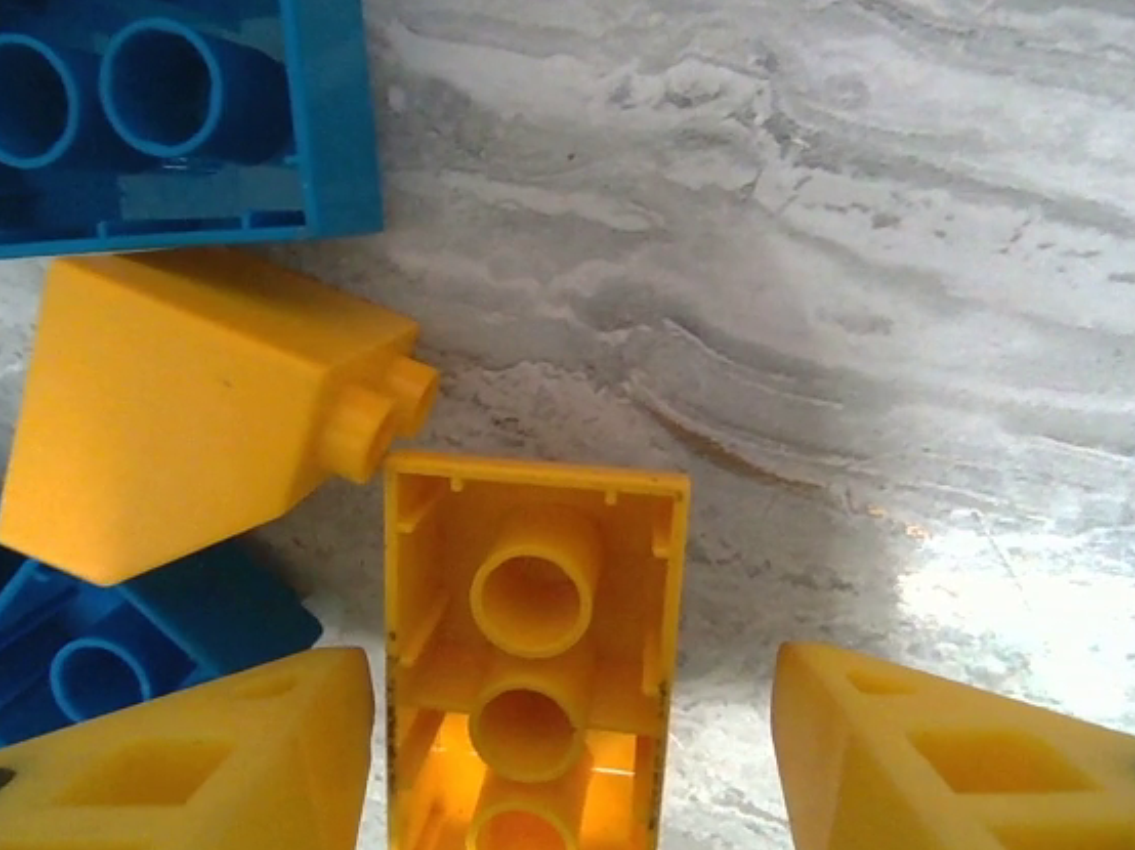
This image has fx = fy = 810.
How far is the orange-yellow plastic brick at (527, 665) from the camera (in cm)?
9.6
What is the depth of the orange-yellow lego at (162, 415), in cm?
7.9
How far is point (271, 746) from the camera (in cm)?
6.8
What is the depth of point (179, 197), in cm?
10.4
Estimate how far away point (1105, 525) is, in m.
0.10
